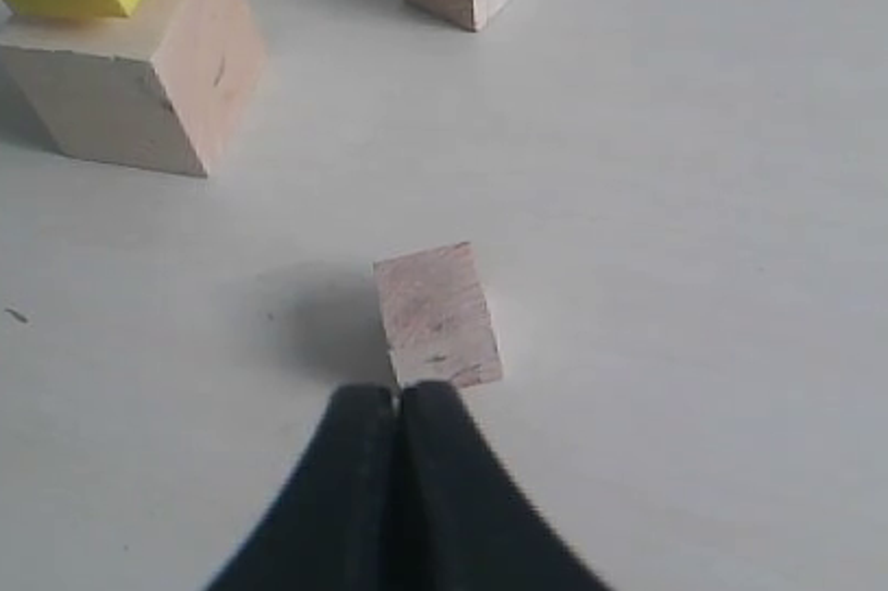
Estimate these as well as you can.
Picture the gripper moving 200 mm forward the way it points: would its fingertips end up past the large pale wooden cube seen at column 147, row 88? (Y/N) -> N.
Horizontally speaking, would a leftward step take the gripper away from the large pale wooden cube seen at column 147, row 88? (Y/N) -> N.
